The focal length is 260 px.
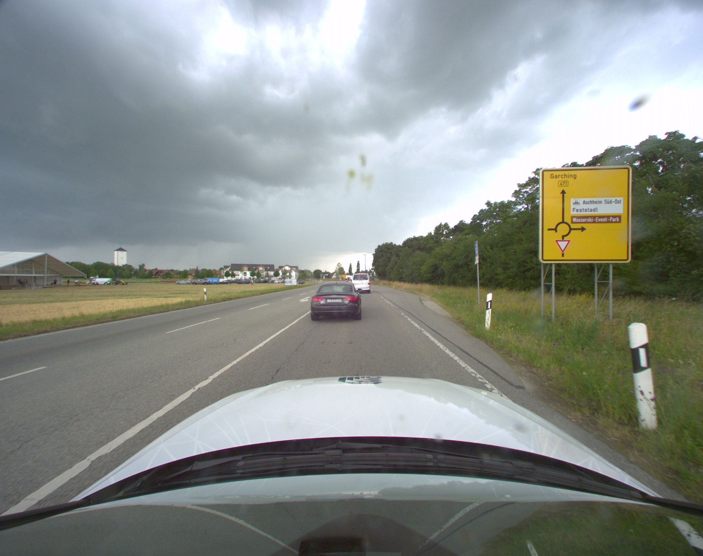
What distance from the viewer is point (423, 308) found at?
13.0m

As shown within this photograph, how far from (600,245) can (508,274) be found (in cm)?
1372

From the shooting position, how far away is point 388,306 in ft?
45.7

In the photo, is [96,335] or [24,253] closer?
[96,335]

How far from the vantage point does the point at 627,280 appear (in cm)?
1197

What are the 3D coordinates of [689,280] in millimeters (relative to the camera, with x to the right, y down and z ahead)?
(13351, 178, 10561)

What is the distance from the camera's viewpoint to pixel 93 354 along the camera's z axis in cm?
567

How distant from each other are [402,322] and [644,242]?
1198 centimetres

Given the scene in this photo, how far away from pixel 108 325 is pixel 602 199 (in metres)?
17.3

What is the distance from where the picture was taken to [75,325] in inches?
365

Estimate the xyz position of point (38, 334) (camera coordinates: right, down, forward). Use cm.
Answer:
(-989, 177, 817)

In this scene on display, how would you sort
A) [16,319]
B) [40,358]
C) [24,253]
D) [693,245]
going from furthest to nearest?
1. [24,253]
2. [16,319]
3. [693,245]
4. [40,358]

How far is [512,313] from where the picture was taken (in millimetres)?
8851

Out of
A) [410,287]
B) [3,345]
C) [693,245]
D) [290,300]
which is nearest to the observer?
[3,345]

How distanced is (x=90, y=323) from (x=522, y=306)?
16.3 metres

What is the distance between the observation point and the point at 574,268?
48.8ft

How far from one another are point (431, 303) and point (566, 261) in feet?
29.4

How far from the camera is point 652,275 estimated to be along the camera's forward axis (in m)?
12.6

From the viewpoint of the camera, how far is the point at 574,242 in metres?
8.14

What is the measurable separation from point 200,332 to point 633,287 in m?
18.0

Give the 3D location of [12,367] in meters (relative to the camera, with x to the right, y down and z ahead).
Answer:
(-6.35, 1.66, 4.86)

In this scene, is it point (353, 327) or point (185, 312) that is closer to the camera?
point (353, 327)

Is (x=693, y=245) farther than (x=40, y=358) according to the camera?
Yes
